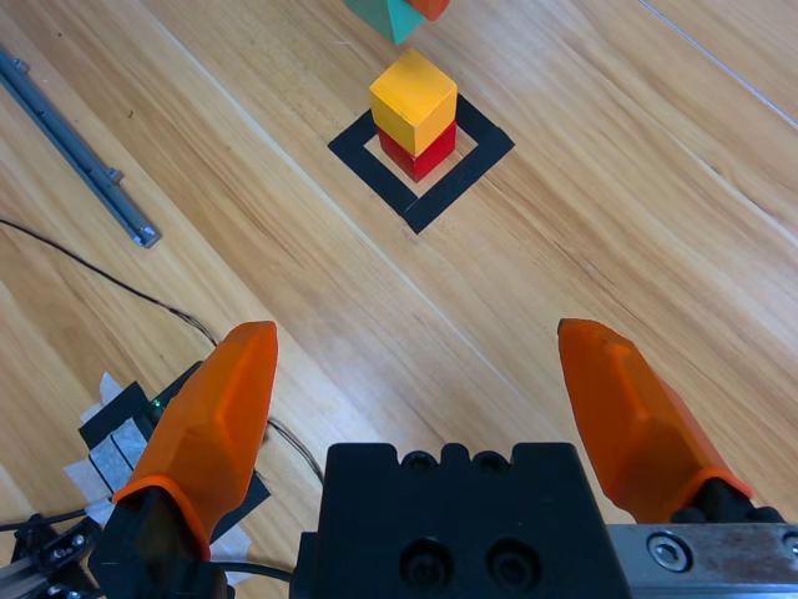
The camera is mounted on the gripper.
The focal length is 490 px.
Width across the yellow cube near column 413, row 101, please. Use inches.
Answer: 2.0
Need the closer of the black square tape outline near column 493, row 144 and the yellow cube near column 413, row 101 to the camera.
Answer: yellow cube
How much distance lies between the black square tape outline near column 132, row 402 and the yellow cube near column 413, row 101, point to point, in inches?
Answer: 11.5
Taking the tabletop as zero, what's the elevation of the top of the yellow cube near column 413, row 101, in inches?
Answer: 3.1
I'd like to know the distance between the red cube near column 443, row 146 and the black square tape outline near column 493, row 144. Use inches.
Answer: 1.8
